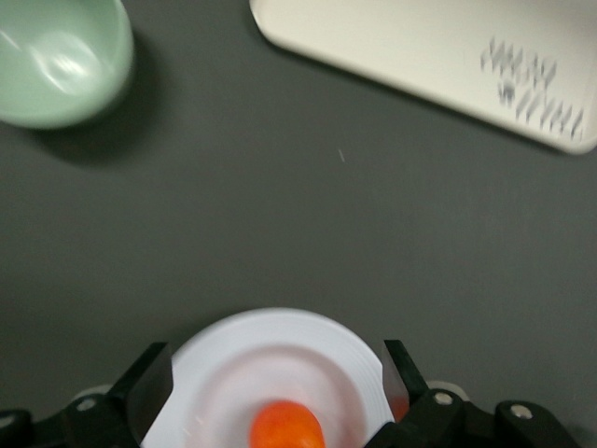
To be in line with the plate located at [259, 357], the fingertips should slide 2.7 cm left.
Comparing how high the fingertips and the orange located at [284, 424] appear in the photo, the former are higher.
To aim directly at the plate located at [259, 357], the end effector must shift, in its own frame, down.
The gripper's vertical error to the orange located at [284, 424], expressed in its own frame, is 11.7 cm down.
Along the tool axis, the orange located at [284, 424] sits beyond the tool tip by 13.3 cm.
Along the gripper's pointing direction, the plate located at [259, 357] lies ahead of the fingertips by 15.5 cm.
